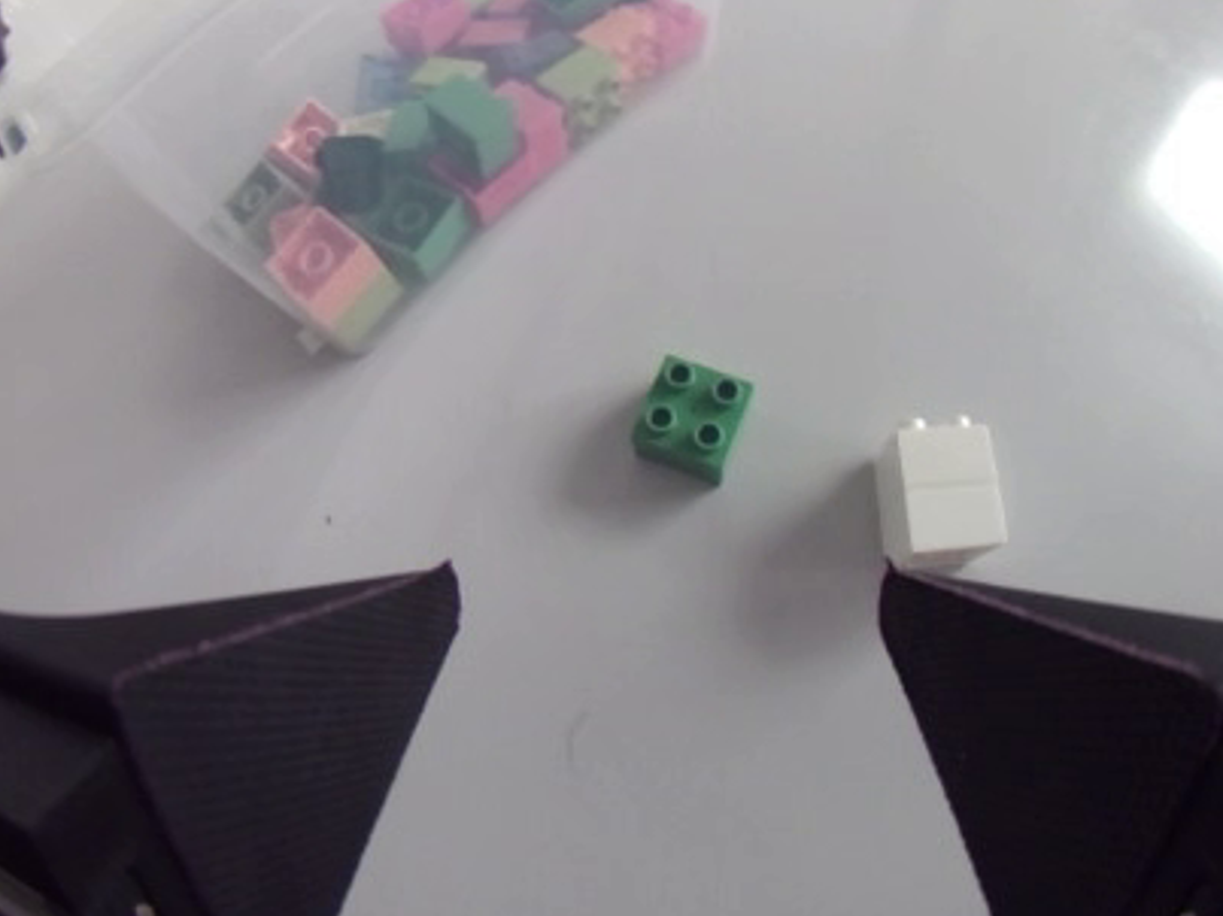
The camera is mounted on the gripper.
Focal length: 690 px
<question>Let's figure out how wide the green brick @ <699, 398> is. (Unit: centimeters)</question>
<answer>about 3.1 centimeters</answer>
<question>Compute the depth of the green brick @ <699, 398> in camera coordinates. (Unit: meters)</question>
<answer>about 0.221 meters</answer>
